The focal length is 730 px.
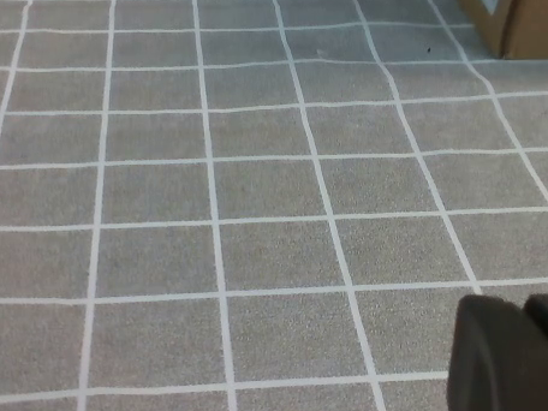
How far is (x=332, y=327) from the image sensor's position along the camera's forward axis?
0.875 ft

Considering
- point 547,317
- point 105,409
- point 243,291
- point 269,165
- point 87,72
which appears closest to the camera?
point 547,317

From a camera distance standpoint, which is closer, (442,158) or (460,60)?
(442,158)

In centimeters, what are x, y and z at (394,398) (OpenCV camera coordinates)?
(4.0, 6.4, 24.7)

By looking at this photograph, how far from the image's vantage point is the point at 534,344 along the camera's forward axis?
9.7cm

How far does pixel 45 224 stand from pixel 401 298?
146mm

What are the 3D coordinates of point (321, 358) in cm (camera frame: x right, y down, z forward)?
(1.7, 5.4, 25.7)

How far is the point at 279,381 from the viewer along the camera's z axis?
0.249 meters

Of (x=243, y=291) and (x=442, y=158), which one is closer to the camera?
(x=243, y=291)

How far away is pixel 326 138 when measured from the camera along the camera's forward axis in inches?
13.69

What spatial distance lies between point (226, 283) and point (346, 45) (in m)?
0.187

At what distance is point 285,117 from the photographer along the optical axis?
1.176ft

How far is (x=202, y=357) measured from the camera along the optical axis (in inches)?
9.99

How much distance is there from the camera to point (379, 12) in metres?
0.439

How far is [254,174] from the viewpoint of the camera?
1.069ft

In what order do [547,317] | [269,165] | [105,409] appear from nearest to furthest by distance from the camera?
[547,317] → [105,409] → [269,165]

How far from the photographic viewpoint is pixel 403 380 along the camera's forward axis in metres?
0.253

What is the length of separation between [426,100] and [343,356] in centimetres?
16.6

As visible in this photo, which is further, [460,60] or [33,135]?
[460,60]

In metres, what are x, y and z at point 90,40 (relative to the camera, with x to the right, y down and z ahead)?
(-0.102, -0.092, 0.402)

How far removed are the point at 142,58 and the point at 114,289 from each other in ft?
0.534

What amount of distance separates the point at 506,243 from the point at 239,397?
0.430 ft

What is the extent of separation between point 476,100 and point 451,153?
0.048 metres
